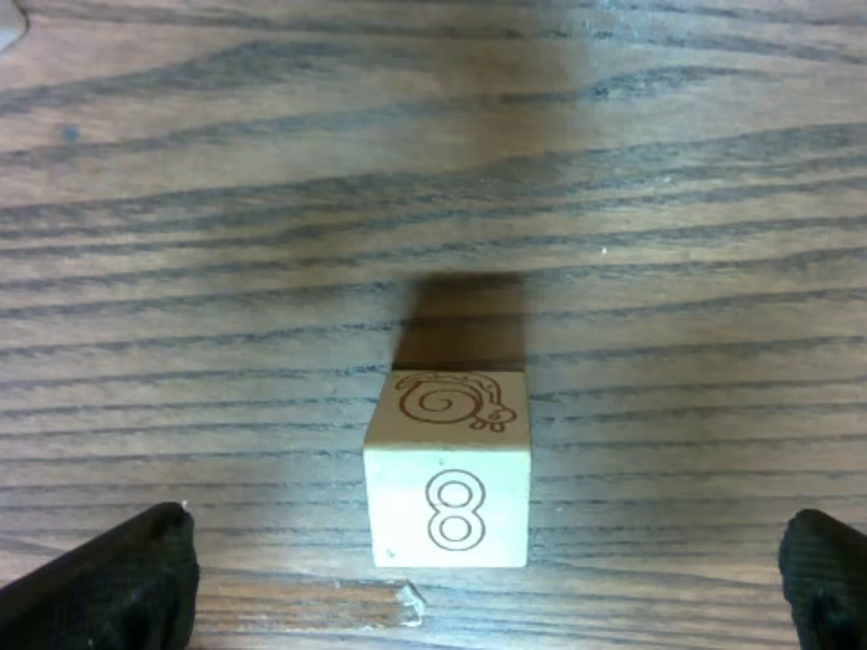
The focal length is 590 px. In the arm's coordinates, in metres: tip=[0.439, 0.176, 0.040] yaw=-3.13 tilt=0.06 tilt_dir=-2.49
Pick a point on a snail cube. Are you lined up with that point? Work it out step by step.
Snail cube: at (448, 439)
Spot straight below the gripper: (498, 487)
Offset right in the image ≈ -0.009 m
Offset up in the image ≈ 0.008 m
Image right, in the arm's axes = (cos(yaw), sin(yaw)) = (cos(-3.13), sin(-3.13)) = (-1.000, -0.012)
Image up, in the arm's axes = (-sin(yaw), cos(yaw)) = (0.012, -1.000)
Move = offset right × image right + offset up × image up = -0.009 × (-1.000, -0.012) + 0.008 × (0.012, -1.000) = (0.009, -0.008) m
Goal = tip + move = (0.439, 0.176) + (0.009, -0.008) = (0.448, 0.168) m
Distance to move = √(0.009² + (-0.008)²) = 0.012 m
Lined up (within 0.02 m)? 0.012 < 0.02, so yes
